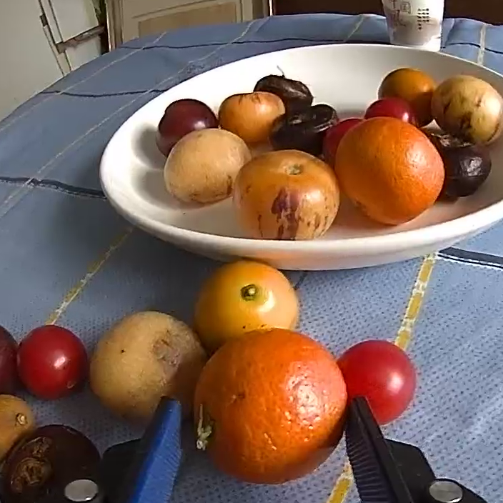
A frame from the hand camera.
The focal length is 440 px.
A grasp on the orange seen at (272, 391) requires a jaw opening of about 4.1 cm.
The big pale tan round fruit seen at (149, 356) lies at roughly 13.9 cm from the camera.
